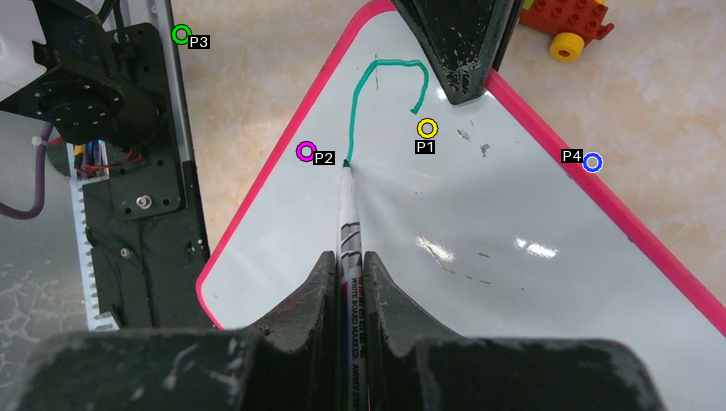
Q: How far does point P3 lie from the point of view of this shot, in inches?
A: Roughly 15.2 in
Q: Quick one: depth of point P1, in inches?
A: Roughly 6.0 in
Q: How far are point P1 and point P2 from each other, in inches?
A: Roughly 2.7 in
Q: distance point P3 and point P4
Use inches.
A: Roughly 17.0 in
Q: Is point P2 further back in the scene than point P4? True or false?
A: False
